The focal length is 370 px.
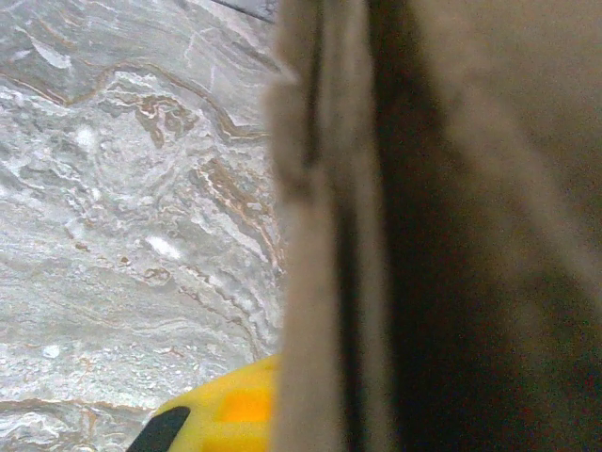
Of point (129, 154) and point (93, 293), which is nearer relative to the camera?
point (93, 293)

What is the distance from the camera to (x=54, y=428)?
279 mm

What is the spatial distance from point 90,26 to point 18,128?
0.107 metres

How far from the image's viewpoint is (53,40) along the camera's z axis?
29.9 centimetres

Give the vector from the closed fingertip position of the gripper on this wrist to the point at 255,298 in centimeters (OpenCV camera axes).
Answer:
(-5.2, 3.7, 27.8)

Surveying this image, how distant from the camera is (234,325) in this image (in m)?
0.357

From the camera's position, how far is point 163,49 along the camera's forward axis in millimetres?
343

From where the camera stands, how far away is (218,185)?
1.183 feet

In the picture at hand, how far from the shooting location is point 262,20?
0.399 metres

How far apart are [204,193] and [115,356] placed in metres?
0.160

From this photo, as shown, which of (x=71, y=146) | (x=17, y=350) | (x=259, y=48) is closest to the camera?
(x=17, y=350)

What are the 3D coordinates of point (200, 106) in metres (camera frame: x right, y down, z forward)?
(-0.102, -0.116, 0.357)

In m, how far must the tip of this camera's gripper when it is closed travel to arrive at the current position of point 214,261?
0.274

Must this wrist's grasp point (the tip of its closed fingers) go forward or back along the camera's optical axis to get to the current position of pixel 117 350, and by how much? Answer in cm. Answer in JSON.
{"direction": "forward", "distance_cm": 21.2}

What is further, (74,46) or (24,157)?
(74,46)

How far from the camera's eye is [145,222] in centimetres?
32.4

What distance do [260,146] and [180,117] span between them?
8.3cm

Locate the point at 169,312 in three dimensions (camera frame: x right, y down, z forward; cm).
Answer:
(-12.1, 7.6, 32.8)

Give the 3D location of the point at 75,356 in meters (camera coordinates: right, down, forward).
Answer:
(-0.183, 0.103, 0.290)

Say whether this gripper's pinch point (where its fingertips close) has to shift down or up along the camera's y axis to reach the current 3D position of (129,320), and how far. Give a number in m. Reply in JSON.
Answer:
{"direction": "down", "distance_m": 0.045}

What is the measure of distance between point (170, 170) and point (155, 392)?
196 mm

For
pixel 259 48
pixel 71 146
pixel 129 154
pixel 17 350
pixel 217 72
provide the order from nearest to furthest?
1. pixel 17 350
2. pixel 71 146
3. pixel 129 154
4. pixel 217 72
5. pixel 259 48

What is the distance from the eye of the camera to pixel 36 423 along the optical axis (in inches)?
10.81

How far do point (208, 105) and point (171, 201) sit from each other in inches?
4.03

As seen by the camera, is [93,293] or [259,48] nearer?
[93,293]

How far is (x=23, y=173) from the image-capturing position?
0.925ft
